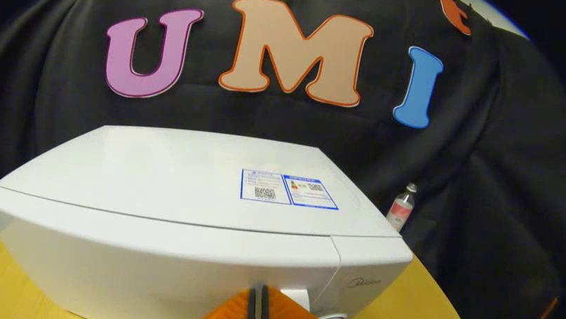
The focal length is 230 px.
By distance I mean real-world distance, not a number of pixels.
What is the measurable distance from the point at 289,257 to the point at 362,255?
0.05 m

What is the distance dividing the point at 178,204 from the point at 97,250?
0.218 ft

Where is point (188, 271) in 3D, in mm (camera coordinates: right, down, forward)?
(-53, 70, 102)

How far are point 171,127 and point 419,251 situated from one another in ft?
3.32

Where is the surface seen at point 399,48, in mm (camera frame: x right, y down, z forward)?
(321, -359, 479)

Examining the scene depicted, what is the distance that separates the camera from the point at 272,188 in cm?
19.0

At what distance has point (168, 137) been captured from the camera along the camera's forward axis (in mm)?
283

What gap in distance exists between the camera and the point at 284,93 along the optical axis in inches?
20.38

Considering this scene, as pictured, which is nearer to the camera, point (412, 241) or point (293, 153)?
point (293, 153)

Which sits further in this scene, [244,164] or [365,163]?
[365,163]

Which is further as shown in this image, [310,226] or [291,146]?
[291,146]

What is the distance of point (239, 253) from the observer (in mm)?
108

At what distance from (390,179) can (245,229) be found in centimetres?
60.1

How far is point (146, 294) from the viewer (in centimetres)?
10.6

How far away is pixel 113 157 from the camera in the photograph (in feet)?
0.61

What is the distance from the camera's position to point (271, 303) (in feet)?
0.32

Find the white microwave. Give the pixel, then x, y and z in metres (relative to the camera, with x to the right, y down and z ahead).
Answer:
(176, 184), at (-0.084, 0.020, 0.161)

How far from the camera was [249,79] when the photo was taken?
49.3 cm

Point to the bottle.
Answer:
[401, 207]
